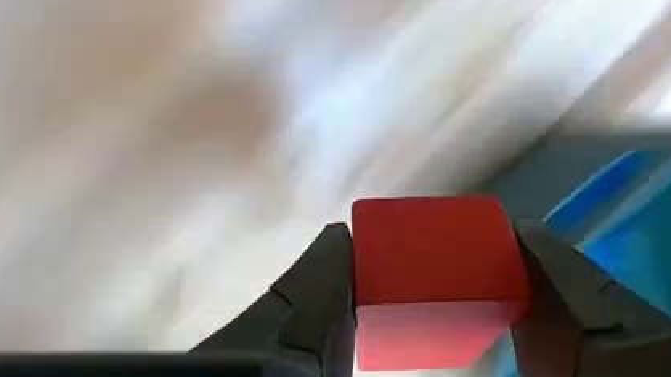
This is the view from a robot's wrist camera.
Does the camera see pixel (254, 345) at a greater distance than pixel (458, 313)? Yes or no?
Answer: No.
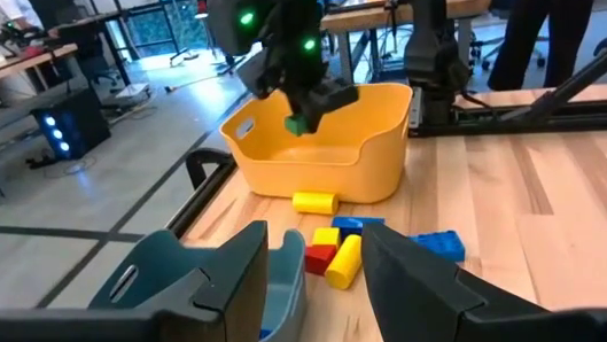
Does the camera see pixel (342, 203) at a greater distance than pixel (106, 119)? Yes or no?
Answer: No.
